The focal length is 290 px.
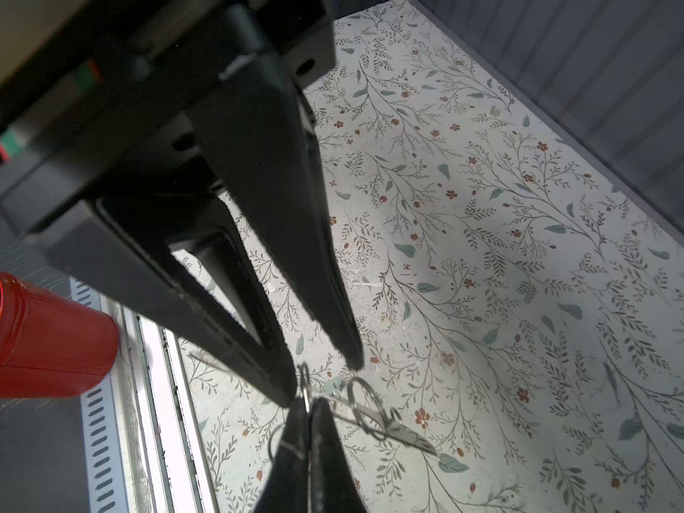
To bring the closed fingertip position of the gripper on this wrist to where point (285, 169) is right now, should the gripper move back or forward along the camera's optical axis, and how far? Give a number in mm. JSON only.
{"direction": "back", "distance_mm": 33}

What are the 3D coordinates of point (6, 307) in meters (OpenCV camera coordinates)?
(-0.307, 0.044, 0.231)

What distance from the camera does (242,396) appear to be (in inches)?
13.93

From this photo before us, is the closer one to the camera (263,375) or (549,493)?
(263,375)

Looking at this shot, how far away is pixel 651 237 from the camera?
475 mm

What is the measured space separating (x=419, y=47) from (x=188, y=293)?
74.5cm

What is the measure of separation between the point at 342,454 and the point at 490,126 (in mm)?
613

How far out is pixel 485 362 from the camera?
390mm

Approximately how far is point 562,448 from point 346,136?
0.507 m

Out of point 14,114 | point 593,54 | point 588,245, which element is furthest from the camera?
point 593,54

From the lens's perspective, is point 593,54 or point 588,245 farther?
point 593,54

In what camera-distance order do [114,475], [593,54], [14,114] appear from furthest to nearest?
[593,54]
[114,475]
[14,114]

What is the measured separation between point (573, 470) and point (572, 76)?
22.20 inches

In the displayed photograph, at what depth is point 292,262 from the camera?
0.071 meters

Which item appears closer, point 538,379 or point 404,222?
point 538,379

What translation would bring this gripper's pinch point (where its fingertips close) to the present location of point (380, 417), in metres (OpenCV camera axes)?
(0.055, 0.132, 0.262)

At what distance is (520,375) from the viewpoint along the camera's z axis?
387 mm

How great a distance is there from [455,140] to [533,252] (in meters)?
0.222

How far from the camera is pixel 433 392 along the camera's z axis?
0.372 meters

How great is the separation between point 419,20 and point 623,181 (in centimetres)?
51.0

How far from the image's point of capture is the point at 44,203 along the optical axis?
57 millimetres

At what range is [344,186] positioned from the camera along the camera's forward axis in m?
0.488

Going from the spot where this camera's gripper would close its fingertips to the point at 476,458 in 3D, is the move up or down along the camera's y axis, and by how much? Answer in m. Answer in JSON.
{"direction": "down", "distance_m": 0.165}

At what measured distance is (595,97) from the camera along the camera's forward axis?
0.524m

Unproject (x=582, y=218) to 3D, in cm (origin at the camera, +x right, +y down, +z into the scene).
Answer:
(36.3, -5.5, 48.3)

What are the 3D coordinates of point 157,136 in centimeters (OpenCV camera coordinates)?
(-4.0, -2.4, 5.7)

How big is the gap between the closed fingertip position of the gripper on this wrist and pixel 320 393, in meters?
0.290
